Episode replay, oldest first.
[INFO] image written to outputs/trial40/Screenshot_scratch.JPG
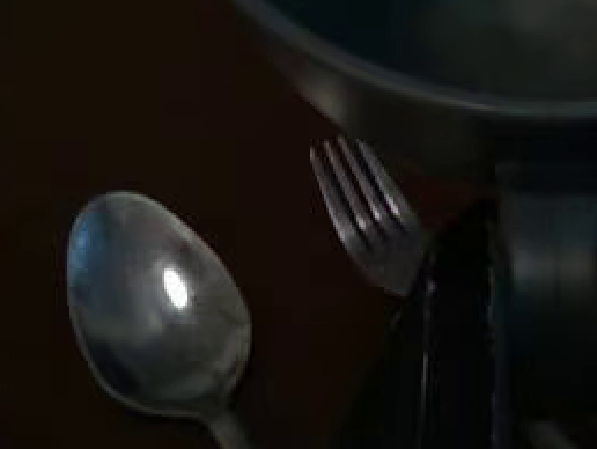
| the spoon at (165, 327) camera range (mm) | 295 |
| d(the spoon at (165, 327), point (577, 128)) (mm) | 226 |
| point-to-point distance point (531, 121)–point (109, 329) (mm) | 229 |
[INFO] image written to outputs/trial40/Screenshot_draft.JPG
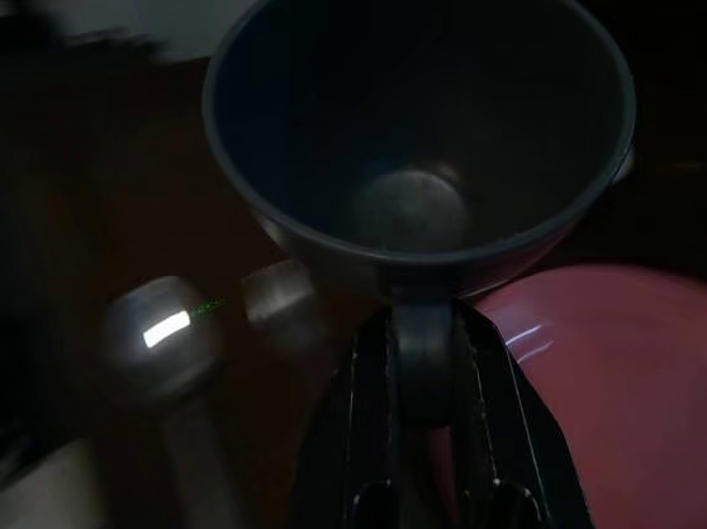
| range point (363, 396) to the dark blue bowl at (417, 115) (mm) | 98 |
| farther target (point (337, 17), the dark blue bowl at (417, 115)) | dark blue bowl at (417, 115) |
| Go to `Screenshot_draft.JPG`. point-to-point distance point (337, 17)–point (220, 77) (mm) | 38 |
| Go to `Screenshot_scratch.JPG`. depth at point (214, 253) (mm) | 312 |
